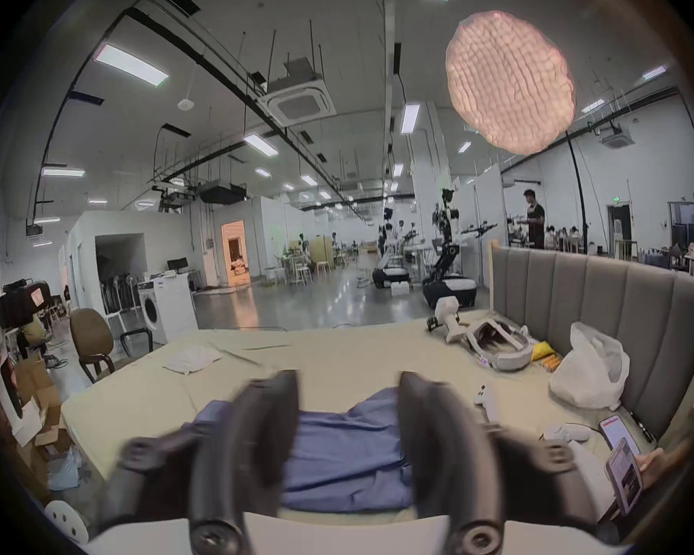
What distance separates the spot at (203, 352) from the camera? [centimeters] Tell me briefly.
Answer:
Maybe 86.6 cm.
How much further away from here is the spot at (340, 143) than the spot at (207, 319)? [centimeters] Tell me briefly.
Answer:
That's about 388.3 cm.
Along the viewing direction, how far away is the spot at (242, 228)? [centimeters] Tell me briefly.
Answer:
Maybe 707.7 cm.
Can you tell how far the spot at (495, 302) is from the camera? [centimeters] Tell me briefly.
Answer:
About 101.5 cm.
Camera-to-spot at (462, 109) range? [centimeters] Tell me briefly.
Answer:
Roughly 99.0 cm.
